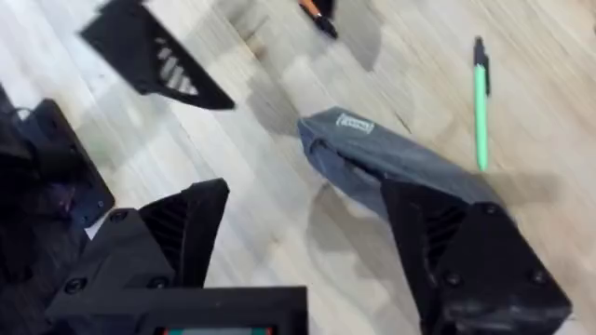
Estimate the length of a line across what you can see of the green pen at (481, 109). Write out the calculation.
Real size ≈ 14.4 cm
Edge pixels: (481, 37), (481, 170)
Size in pixels = 170 - 37 = 133 px
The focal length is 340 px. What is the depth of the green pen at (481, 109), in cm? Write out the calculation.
Distance = focal length * real size / size in pixels = 340 * 14.4 / 133 = 36.8 cm
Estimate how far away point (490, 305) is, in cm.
10.1
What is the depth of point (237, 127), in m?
0.446
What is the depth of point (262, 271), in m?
0.434
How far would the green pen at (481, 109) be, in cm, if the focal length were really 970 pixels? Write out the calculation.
Distance = focal length * real size / size in pixels = 970 * 14.4 / 133 = 105.0 cm
